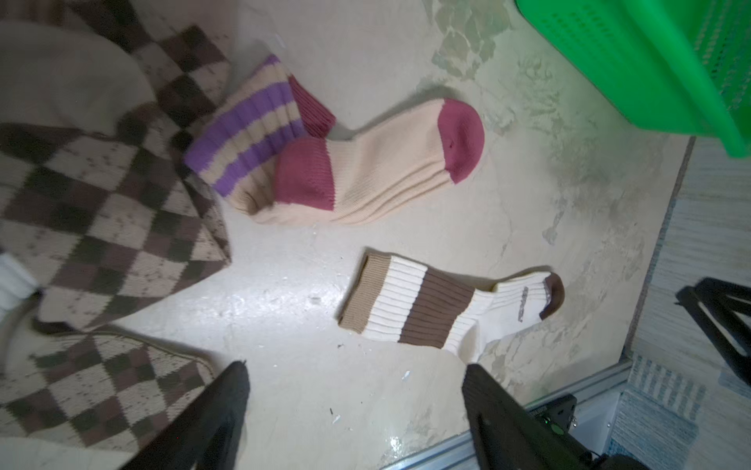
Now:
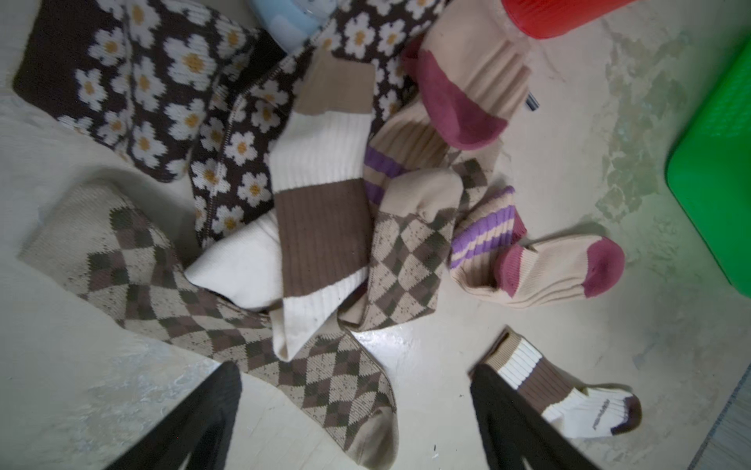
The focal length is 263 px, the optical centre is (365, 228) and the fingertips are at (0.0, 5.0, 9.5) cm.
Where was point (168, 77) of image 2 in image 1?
out of view
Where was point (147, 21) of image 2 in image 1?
out of view
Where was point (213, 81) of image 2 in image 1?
out of view
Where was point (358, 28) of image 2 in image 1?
out of view
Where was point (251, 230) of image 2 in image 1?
out of view
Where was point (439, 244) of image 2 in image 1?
[147, 165]
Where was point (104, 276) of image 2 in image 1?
out of view
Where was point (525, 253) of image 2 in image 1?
[333, 147]
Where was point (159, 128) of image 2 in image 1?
out of view
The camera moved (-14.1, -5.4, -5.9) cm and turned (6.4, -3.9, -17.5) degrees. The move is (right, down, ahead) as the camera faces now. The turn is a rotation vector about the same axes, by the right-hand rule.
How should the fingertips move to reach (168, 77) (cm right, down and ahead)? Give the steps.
In image 1: out of view, so can't triangulate
Estimated depth: about 11.1 cm
Right of the camera: about -8.3 cm
Down from the camera: about -6.0 cm
From the fingertips = (right, down, depth) - fingertips = (-8.3, -6.0, 11.1) - (0.0, 5.0, 9.5) = (-8.3, -11.0, 1.6) cm
Between the fingers? no
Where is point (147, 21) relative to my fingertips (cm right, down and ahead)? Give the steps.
In image 1: out of view, so can't triangulate
Estimated depth: about 10.5 cm
Right of the camera: about -8.7 cm
Down from the camera: about -7.8 cm
From the fingertips = (right, down, depth) - fingertips = (-8.7, -7.8, 10.5) - (0.0, 5.0, 9.5) = (-8.7, -12.8, 1.0) cm
Between the fingers? no
